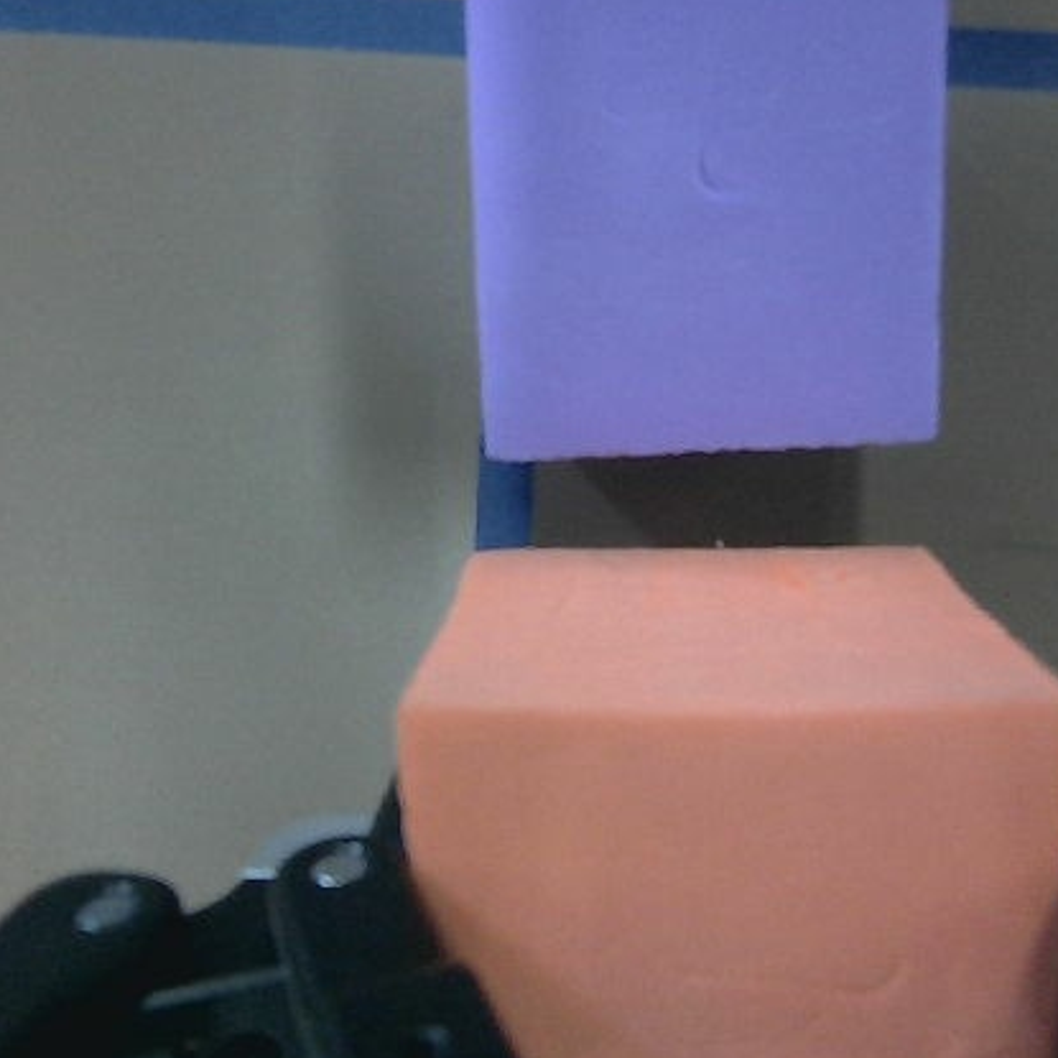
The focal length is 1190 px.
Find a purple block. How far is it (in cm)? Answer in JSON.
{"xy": [707, 138], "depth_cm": 14.5}
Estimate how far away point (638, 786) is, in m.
0.107
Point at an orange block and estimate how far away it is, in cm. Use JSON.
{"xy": [740, 804], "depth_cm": 10.7}
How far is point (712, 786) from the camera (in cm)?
10.7
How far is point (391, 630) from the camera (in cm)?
22.0
